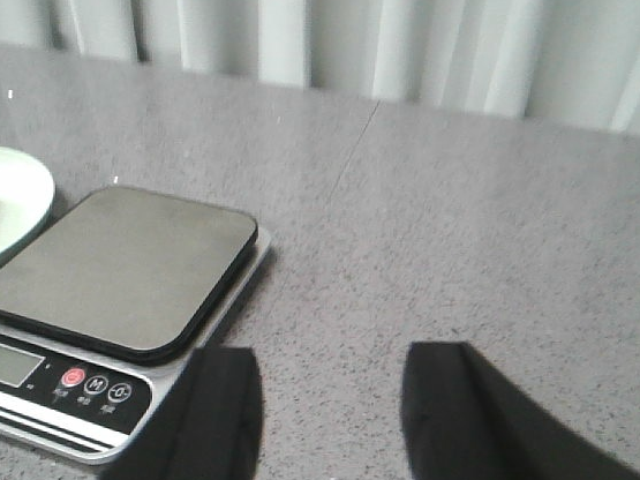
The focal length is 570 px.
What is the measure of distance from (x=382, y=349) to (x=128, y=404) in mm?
155

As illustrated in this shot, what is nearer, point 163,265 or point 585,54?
point 163,265

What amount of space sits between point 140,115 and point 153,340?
0.375 m

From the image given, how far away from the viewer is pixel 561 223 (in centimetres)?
48.6

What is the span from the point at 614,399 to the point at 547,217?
0.193 meters

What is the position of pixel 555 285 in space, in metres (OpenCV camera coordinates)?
(0.173, 0.033, 0.420)

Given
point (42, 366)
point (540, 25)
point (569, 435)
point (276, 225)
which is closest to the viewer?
point (569, 435)

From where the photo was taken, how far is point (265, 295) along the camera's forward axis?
0.401m

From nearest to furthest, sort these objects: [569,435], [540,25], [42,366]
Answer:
[569,435], [42,366], [540,25]

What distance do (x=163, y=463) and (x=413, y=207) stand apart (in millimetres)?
440

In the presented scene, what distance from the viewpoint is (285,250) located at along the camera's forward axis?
44.2cm

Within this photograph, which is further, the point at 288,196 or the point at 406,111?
the point at 406,111

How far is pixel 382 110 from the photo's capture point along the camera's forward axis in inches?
26.11

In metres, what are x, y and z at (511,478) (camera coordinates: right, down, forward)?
(0.026, 0.032, 0.077)

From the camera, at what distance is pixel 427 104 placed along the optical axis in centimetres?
68.1

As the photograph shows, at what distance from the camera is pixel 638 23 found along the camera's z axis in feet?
1.937

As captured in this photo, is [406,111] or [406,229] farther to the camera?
[406,111]

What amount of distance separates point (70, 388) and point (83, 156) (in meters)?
0.303

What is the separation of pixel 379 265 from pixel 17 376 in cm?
24.8

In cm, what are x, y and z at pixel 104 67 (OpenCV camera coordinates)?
(-27.7, -22.2, 73.2)

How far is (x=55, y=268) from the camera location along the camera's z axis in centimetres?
36.8

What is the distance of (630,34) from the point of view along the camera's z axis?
0.597m

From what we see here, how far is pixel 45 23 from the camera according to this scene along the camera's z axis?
77.2 centimetres
